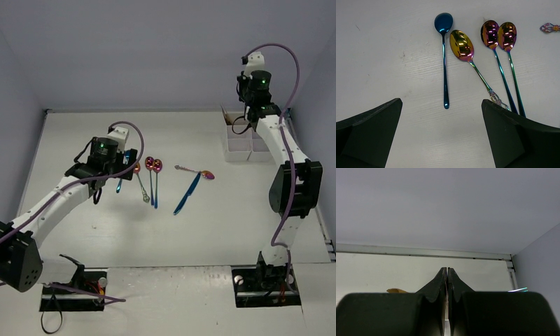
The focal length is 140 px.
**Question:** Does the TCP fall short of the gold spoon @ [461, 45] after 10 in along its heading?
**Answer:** nope

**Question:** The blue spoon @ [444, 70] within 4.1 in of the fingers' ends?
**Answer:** nope

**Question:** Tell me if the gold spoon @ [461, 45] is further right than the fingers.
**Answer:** yep

